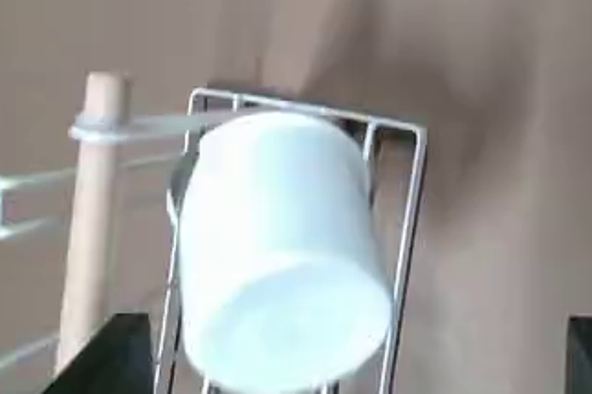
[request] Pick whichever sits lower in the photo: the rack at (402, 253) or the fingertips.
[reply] the fingertips
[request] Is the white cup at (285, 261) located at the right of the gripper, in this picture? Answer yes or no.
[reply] no
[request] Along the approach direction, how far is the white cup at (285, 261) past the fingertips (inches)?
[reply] 1.8
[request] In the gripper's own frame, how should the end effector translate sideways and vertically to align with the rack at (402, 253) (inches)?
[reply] right: 0.2, down: 2.2
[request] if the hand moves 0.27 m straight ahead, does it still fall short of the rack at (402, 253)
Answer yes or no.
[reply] no
